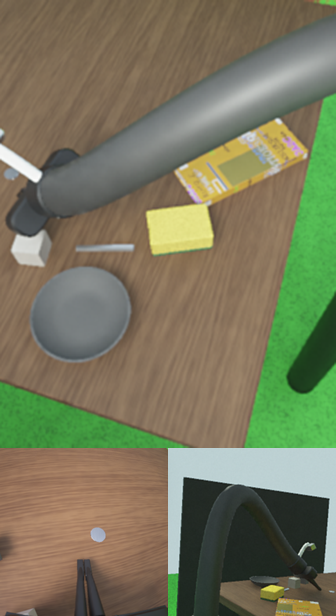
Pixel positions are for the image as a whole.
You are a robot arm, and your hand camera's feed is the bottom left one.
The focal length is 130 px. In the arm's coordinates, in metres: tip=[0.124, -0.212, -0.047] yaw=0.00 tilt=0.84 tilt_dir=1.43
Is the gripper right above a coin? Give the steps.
Coin: pixel (97, 534)
Going straight down, the gripper lands at: (82, 562)
Offset right in the image ~ 0.023 m
Offset up in the image ~ 0.040 m
Image right, in the arm's axes = (cos(yaw), sin(yaw)) = (cos(0.00), sin(0.00)) = (1.000, 0.000)
Image up, in the arm's axes = (-sin(yaw), cos(yaw)) = (0.000, 1.000)
Move = offset right * image right + offset up * image up = 0.023 * (1.000, 0.000) + 0.040 * (0.000, 1.000) = (0.023, 0.040) m
Goal = tip + move = (0.124, -0.212) + (0.023, 0.040) = (0.147, -0.172) m
Distance to move = sqrt(0.023**2 + 0.040**2) = 0.046 m
Lined up (within 0.02 m)? 0.046 >= 0.02, so no
